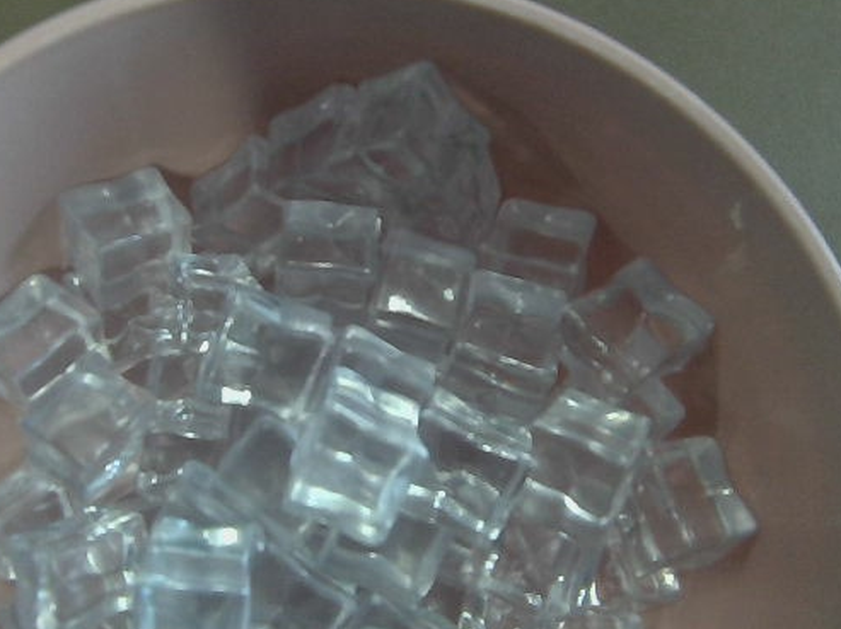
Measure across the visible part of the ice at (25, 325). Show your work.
Real size ~ 2.1 cm
Edges: (8, 296), (57, 376)
Size in the image = sqrt((57 - 8)**2 + (376 - 296)**2) = 94 px
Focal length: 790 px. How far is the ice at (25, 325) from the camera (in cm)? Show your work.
Distance from the camera = focal length * real size / size in the image = 790 * 2.1 / 94 = 17.6 cm
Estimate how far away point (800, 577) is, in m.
0.154
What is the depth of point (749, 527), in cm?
16.6
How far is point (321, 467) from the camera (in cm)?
15.8
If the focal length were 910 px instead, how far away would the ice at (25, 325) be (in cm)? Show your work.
Distance from the camera = focal length * real size / size in the image = 910 * 2.1 / 94 = 20.3 cm
